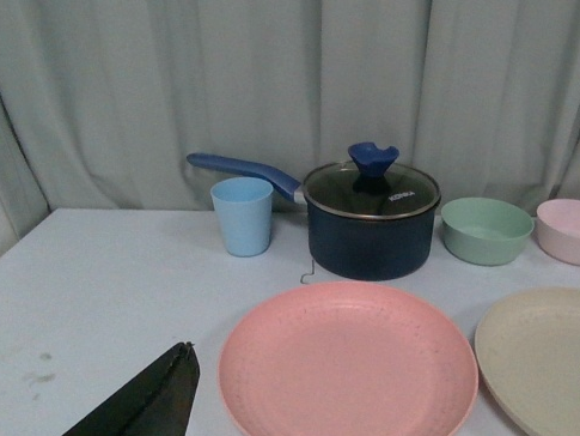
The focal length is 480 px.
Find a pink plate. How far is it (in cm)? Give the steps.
Position in the image: (347, 377)
Opposite edges: (219, 378), (477, 378)
Size in the image = 477 - 219 = 258 px
Actual size ≈ 22.2 cm
Depth = focal length * actual size / size in the image = 480 * 22.2 / 258 = 41.3 cm
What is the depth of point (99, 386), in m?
0.431
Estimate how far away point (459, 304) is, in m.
0.545
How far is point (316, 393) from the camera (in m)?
0.427
